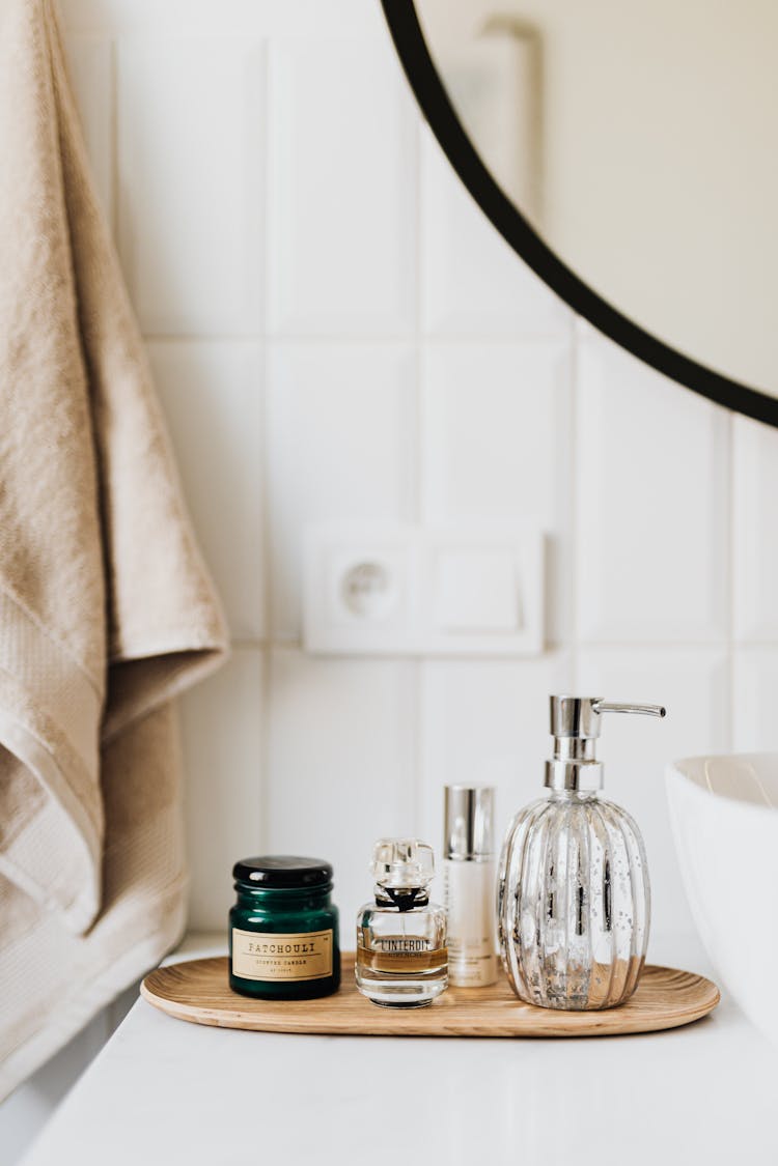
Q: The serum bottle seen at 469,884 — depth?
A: 104.5 centimetres
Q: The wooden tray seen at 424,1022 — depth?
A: 96.5 centimetres
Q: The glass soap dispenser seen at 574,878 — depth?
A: 99.5 centimetres
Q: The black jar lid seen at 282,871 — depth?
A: 99.9 centimetres
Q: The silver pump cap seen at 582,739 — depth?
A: 101.1 centimetres
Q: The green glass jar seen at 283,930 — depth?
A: 99.6 centimetres
